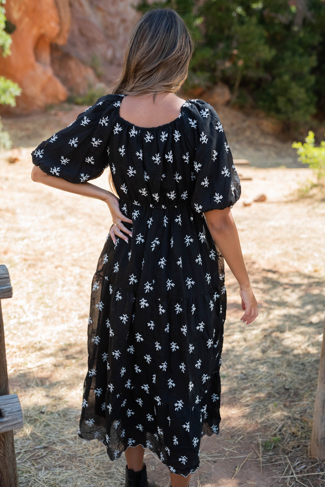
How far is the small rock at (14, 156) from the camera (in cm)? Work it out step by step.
Opposite edges: (14, 148), (14, 163)
True size: about 28.8 cm
Size in pixels = 163 - 148 = 15 px
Focal length: about 430 px
Distance = focal length * true size / size in pixels = 430 * 28.8 / 15 = 825.6 cm
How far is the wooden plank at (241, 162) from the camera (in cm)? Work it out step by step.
Opposite edges: (233, 162), (249, 162)
True size: about 37.8 cm
Size in pixels = 249 - 233 = 16 px
Distance = focal length * true size / size in pixels = 430 * 37.8 / 16 = 1015.9 cm
